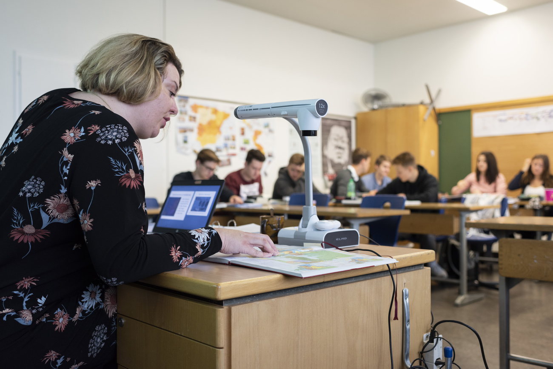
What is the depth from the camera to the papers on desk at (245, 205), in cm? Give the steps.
Edge pixels: (227, 205), (262, 205)
Physical size across the view ≈ 27.7 cm
Apparent size = 262 - 227 = 35 px
Focal length ≈ 460 px
Distance = focal length * physical size / apparent size = 460 * 27.7 / 35 = 364.1 cm
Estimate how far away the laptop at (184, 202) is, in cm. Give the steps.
Edge pixels: (153, 231), (223, 180)
Physical size across the view ≈ 36.4 cm
Apparent size = sqrt((223 - 153)^2 + (231 - 180)^2) = 87 px
Distance = focal length * physical size / apparent size = 460 * 36.4 / 87 = 192.5 cm
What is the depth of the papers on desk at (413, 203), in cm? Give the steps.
Edge pixels: (404, 203), (421, 203)
Physical size across the view ≈ 15.0 cm
Apparent size = 421 - 404 = 17 px
Distance = focal length * physical size / apparent size = 460 * 15.0 / 17 = 405.9 cm
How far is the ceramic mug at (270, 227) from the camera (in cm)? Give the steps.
Edge pixels: (275, 215), (275, 243)
Physical size across the view ≈ 9.0 cm
Apparent size = 243 - 215 = 28 px
Distance = focal length * physical size / apparent size = 460 * 9.0 / 28 = 147.9 cm
